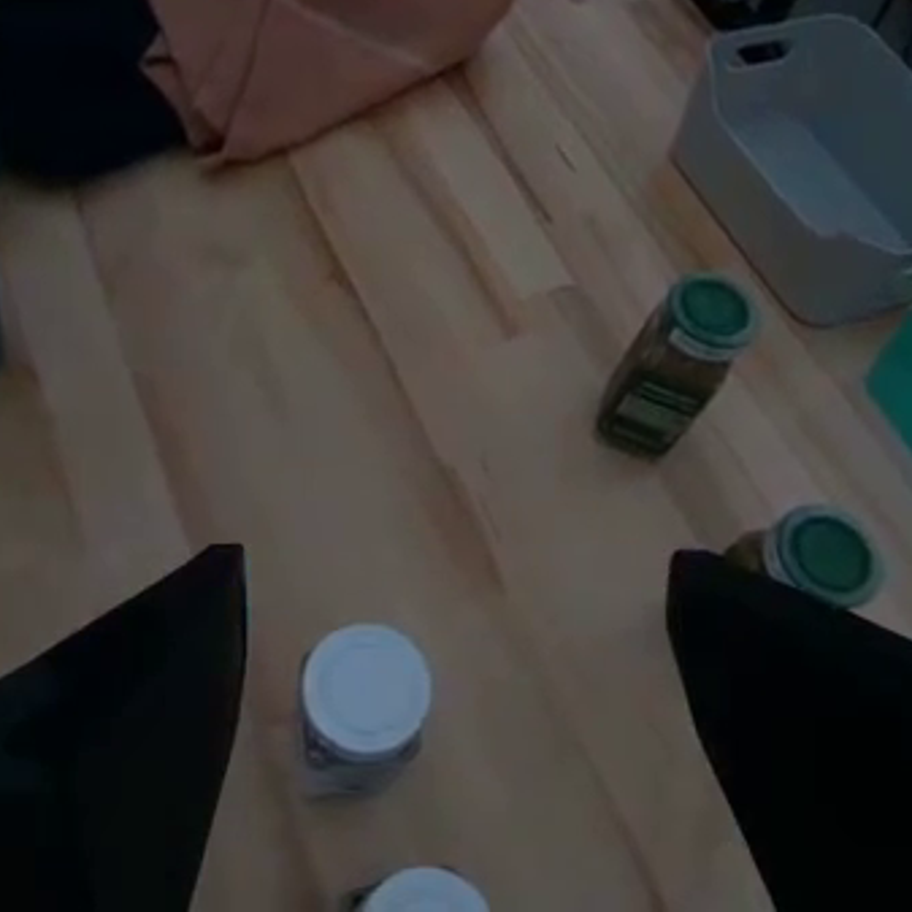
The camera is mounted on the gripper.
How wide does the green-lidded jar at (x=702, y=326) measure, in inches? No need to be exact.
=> About 2 in
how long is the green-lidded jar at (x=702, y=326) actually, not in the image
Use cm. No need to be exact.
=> About 11 cm
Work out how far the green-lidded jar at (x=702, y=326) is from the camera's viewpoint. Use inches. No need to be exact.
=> About 16 in
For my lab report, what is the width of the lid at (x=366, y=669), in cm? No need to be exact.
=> About 4 cm
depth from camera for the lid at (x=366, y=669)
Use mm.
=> About 307 mm
